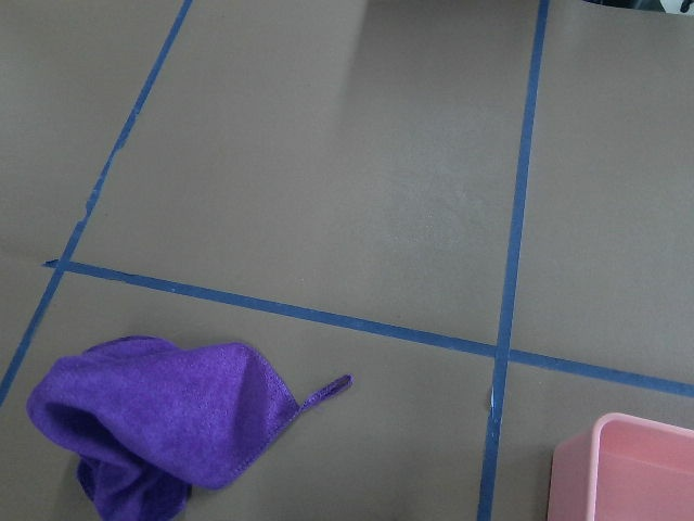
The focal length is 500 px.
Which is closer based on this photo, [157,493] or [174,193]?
[157,493]

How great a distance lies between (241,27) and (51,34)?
22.8 centimetres

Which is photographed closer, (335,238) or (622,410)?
(622,410)

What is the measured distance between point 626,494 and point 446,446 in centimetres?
13.1

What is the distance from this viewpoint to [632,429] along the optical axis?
0.988 ft

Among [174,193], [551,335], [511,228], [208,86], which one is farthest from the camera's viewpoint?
[208,86]

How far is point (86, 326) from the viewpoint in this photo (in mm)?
443

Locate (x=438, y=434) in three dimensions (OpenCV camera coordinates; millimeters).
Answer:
(70, 136, 388)

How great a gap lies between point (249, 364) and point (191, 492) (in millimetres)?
106

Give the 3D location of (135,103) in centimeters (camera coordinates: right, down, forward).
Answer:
(-22.8, -16.6, 53.6)

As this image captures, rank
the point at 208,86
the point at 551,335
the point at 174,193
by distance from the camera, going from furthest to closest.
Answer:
the point at 208,86, the point at 174,193, the point at 551,335

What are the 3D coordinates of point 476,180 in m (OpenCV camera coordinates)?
(0.120, -0.073, 0.471)

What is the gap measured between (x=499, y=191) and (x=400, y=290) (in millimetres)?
134

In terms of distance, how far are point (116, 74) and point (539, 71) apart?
1.491 ft

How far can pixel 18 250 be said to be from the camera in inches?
18.76

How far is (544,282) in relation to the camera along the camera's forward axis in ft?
1.407

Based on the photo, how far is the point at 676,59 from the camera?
509 mm

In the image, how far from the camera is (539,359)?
40.5 cm

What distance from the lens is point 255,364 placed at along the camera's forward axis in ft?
1.357

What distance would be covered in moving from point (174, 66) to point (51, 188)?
0.183m

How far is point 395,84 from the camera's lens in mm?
522

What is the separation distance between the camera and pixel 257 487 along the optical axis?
385mm

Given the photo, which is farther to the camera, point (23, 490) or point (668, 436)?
point (23, 490)
